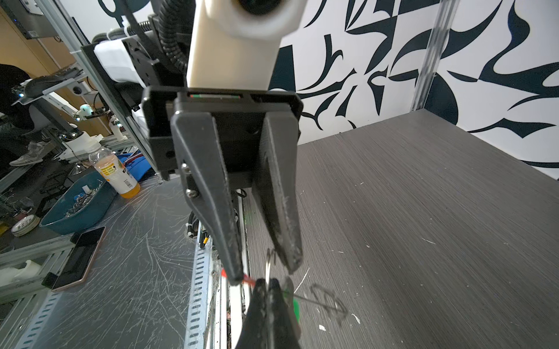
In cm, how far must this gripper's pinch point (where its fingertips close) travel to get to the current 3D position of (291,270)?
1.5

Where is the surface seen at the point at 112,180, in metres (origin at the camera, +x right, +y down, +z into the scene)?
(-0.495, 0.011, 0.632)

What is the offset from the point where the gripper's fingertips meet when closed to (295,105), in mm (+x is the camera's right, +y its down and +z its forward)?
(23, -101, 54)

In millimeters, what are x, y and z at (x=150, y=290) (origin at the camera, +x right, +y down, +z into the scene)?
(-257, 238, 436)

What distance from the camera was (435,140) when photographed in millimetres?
596

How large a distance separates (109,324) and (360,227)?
0.565 meters

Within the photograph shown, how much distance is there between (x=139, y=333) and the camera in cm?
37.9

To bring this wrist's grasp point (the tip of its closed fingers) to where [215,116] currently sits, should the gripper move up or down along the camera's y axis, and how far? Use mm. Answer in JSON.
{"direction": "up", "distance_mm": 83}

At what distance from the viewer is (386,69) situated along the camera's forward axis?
2.241 feet

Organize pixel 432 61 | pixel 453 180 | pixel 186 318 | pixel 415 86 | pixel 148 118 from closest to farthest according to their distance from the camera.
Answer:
pixel 148 118 → pixel 186 318 → pixel 453 180 → pixel 432 61 → pixel 415 86

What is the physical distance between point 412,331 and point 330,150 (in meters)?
0.474

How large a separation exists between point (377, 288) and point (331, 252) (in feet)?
0.318

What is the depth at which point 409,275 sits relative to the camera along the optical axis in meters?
0.361

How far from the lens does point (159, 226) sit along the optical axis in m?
0.567

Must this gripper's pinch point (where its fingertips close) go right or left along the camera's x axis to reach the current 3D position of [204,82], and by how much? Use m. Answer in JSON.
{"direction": "left", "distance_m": 0.038}

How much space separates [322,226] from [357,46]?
549 mm

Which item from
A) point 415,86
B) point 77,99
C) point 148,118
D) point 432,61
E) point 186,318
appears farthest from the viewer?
point 77,99

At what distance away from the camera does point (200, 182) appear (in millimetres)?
95

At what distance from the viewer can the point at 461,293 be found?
32.9 cm

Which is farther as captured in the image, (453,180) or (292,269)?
(453,180)

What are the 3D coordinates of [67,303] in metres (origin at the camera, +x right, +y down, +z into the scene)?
(-0.462, 0.277, 0.452)

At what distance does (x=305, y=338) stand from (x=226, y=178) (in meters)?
0.353

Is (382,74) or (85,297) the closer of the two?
(85,297)

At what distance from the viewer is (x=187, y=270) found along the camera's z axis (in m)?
0.454

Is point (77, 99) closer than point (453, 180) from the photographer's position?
No

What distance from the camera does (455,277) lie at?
346mm

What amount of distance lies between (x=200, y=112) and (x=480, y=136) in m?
0.842
